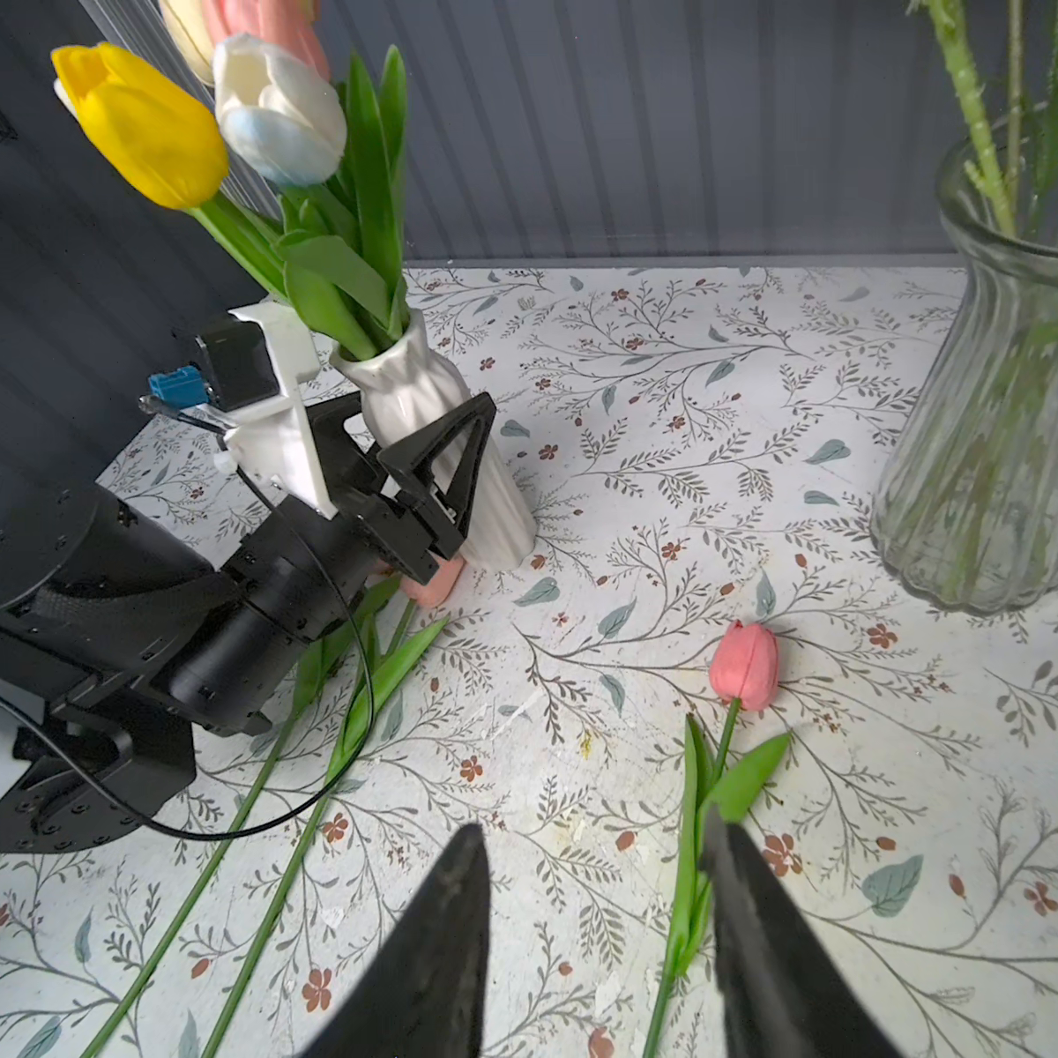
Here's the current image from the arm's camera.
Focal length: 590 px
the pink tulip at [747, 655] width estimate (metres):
0.034
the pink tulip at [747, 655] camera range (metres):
0.318
